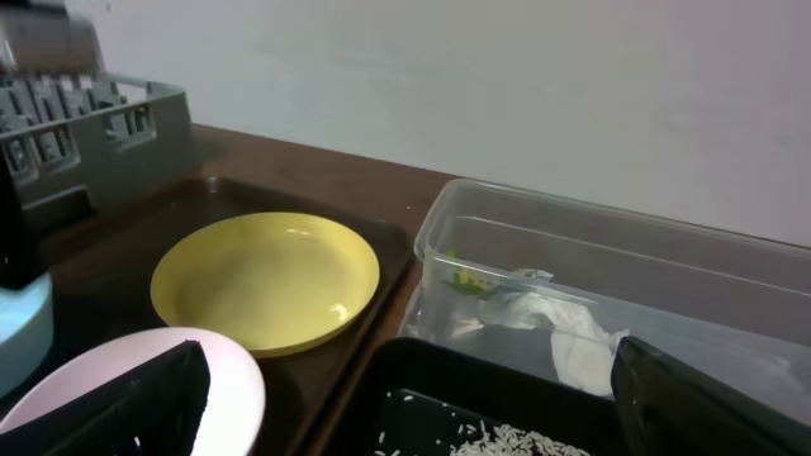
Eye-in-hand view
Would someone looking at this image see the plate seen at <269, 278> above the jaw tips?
yes
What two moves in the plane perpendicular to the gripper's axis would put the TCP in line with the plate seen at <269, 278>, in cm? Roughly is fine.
12 to the left; 12 down
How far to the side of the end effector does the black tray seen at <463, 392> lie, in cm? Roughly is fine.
4 to the right
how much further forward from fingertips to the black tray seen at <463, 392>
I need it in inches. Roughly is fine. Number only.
5
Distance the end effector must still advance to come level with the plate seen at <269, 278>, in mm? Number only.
242
